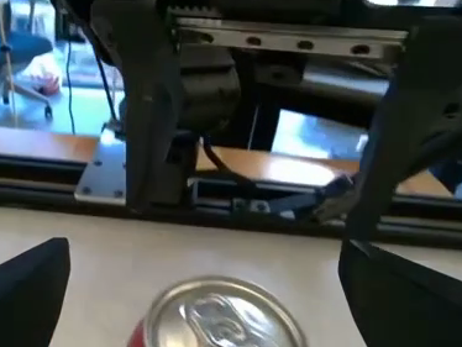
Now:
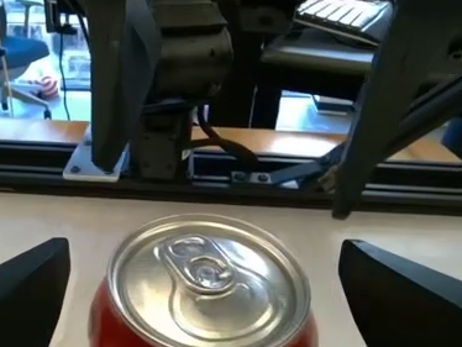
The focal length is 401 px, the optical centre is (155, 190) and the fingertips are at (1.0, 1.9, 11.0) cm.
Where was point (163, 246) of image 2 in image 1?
[188, 306]
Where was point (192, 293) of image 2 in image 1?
out of view
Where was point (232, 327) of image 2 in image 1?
out of view
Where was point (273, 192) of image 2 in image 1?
[272, 221]
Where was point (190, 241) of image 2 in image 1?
[212, 302]
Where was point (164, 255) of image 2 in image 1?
[190, 315]
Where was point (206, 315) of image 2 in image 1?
out of view
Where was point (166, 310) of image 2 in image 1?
out of view
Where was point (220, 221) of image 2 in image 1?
[237, 283]
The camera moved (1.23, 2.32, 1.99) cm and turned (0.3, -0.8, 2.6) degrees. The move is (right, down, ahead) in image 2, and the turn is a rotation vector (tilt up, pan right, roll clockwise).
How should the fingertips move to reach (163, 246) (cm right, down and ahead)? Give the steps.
In image 1: (188, 306)
Lens distortion: small
With the camera's turn undone = (188, 306) rotated by (-0.3, 0.8, -2.6) degrees = (199, 307)
Shift in y = 307 − 246 = 61 px
Pixels from centre = 307 − 190 = 117 px
Depth = (focal length × move down − pixels from centre × move ahead) ÷ shift = (401 × 2.32 − 117 × 1.99) ÷ 61 = (930.32 − 232.83) ÷ 61 = 697.49 ÷ 61 = 11.4 cm
Right of the camera = (x − centre x) × depth ÷ focal length = (163 − 155) × 11.4 ÷ 401 = 0.2 cm
Down from the camera = (y − centre y) × depth ÷ focal length = (246 − 190) × 11.4 ÷ 401 = 1.6 cm
Offset = (right, down, depth) − fingertips = (0.2, 1.6, 11.4) − (1.0, 1.9, 11.0) = (-0.8, -0.3, 0.4) cm
Is that point where the fingertips would close? maybe
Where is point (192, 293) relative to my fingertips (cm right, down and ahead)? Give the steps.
In image 1: out of view, so can't triangulate
Depth by eye ≈ 10.0 cm
Right of the camera = (x − centre x) × depth ÷ focal length = (192 − 155) × 10.0 ÷ 401 = 0.9 cm
Down from the camera = (y − centre y) × depth ÷ focal length = (293 − 190) × 10.0 ÷ 401 = 2.6 cm
Offset = (right, down, depth) − fingertips = (0.9, 2.6, 10.0) − (1.0, 1.9, 11.0) = (-0.1, 0.7, -1.0) cm
Is that point where the fingertips would close? yes
